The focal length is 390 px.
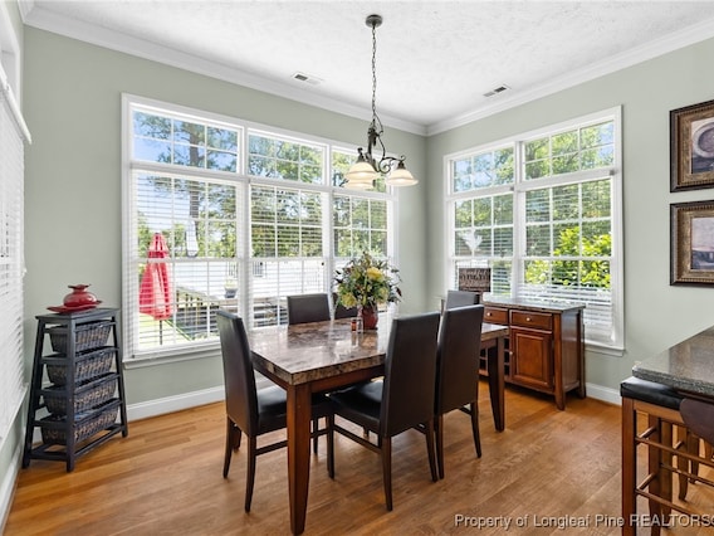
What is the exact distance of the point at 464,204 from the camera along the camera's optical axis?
503cm

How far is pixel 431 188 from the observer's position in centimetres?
538

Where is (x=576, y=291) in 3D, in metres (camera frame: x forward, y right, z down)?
(3.88, 2.19, 0.23)

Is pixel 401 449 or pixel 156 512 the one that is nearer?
pixel 156 512

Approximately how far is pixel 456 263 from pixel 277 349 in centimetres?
336

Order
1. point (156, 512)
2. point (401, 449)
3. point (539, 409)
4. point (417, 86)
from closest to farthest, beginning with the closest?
point (156, 512) < point (401, 449) < point (539, 409) < point (417, 86)

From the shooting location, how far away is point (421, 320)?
2157 mm

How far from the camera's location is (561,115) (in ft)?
12.9

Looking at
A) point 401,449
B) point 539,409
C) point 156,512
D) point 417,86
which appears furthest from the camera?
point 417,86

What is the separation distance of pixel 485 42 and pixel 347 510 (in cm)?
356

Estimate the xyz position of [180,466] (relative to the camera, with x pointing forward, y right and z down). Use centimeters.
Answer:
(257, -116, 130)

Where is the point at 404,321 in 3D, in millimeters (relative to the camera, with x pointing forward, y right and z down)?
(2084, 252, 285)

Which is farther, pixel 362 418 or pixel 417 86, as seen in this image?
pixel 417 86

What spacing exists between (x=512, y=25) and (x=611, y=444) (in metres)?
3.20

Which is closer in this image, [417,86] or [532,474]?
[532,474]

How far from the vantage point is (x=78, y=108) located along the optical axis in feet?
10.0

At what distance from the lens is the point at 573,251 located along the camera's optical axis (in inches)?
153

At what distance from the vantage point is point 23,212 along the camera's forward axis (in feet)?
9.24

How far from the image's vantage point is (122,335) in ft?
10.7

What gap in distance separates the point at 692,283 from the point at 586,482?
6.27 ft

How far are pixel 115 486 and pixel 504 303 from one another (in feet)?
11.3

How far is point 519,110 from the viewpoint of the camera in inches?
170

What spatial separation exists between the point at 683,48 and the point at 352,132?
309cm
